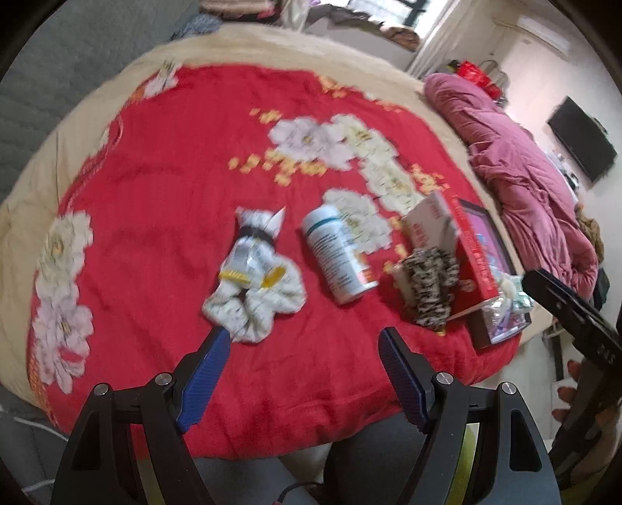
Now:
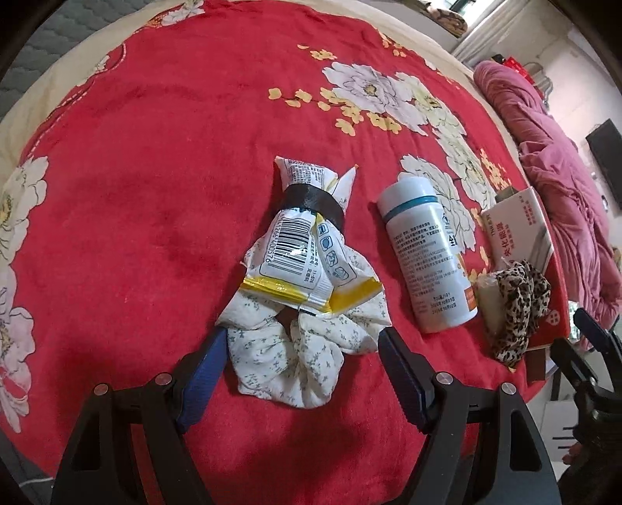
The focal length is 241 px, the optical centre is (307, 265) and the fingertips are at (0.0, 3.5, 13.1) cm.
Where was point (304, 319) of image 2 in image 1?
[249, 293]
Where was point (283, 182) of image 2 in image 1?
[239, 225]
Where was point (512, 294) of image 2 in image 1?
[410, 271]
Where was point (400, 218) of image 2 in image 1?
[313, 234]
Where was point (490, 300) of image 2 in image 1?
[401, 280]
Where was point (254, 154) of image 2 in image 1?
[221, 209]
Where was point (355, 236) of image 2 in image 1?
[287, 249]
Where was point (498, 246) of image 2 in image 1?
[416, 241]
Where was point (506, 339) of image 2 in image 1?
[418, 306]
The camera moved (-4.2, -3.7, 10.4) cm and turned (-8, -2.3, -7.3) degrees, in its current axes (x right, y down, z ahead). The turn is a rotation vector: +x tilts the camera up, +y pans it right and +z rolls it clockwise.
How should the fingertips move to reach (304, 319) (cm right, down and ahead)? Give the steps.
Match in image 1: (249, 293)
Lens distortion: small
With the camera's turn undone = (249, 293) rotated by (8, 2.3, 7.3) degrees = (258, 252)
Shift in y = 252 − 319 = -67 px
Pixels from centre = 252 − 265 = -13 px
Depth = (focal length × move down − pixels from centre × move ahead) / shift = (241 × (-3.7) − (-13) × 10.4) / (-67) = (-891.7 − (-135.2)) / (-67) = -756.5 / (-67) = 11.3 cm
Right of the camera = (x − centre x) × depth / focal length = (304 − 307) × 11.3 / 241 = -0.1 cm
Down from the camera = (y − centre y) × depth / focal length = (319 − 265) × 11.3 / 241 = 2.5 cm
Offset = (right, down, depth) − fingertips = (-0.1, 2.5, 11.3) − (0.0, 3.5, 13.1) = (-0.1, -1.0, -1.8) cm
Between the fingers? maybe
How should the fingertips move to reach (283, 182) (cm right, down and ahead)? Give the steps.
Match in image 1: (239, 225)
Lens distortion: too large to triangulate
Depth ≈ 14.1 cm
Right of the camera ≈ -1.4 cm
Down from the camera ≈ -5.1 cm
Offset = (right, down, depth) − fingertips = (-1.4, -5.1, 14.1) − (0.0, 3.5, 13.1) = (-1.4, -8.6, 1.0) cm
Between the fingers? no
